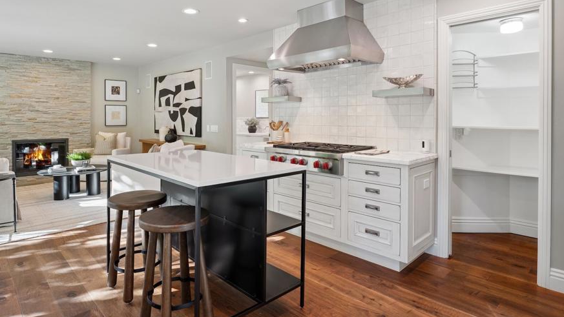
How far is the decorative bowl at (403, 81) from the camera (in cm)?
274.9
